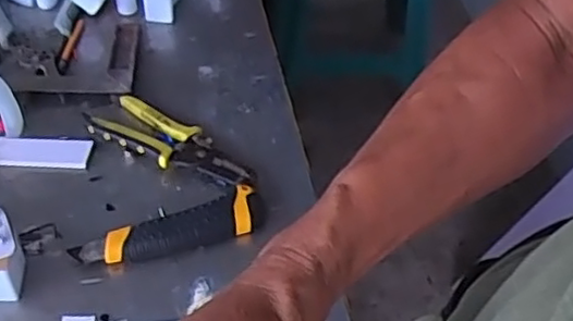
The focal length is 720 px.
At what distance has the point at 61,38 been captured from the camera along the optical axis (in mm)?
745

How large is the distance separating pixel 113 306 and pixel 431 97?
303mm

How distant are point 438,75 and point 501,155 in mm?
53

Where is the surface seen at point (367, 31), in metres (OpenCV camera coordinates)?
(0.225, -0.363, 2.073)

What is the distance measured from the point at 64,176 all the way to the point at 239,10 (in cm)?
30.1

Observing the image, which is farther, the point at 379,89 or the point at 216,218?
the point at 379,89

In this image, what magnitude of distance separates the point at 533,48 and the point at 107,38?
502mm

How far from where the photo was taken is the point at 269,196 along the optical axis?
2.051ft

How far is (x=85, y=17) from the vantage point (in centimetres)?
77.0

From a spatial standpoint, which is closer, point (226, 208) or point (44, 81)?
point (226, 208)

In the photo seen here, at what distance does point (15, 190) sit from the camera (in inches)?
24.43

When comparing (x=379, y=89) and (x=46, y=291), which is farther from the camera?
(x=379, y=89)

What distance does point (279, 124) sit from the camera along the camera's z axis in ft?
2.267

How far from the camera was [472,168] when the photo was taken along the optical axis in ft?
1.247

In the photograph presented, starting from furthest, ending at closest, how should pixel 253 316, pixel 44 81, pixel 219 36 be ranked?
1. pixel 219 36
2. pixel 44 81
3. pixel 253 316

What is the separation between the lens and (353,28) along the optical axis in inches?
79.97

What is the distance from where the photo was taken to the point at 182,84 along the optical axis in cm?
71.2

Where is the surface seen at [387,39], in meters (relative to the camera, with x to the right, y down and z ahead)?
(0.288, -0.347, 2.132)

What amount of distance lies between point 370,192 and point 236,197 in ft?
0.877

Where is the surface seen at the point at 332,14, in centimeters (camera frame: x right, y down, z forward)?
(12.1, -38.8, 196.3)

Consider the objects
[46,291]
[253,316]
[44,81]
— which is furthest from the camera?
[44,81]

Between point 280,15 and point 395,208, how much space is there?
1560 mm

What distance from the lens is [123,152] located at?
0.650m
